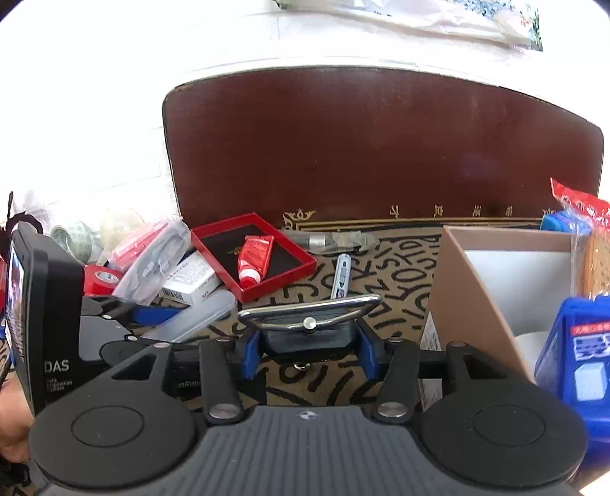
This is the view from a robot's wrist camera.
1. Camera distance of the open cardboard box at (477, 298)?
The depth is 10.7 centimeters.
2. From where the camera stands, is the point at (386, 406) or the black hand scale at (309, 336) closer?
the point at (386, 406)
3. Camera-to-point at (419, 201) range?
About 39.3 centimeters from the camera.
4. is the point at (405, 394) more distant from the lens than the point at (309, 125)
Nope
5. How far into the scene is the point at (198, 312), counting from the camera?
25.9 centimeters from the camera.
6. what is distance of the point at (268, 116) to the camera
32.9 centimeters, roughly.
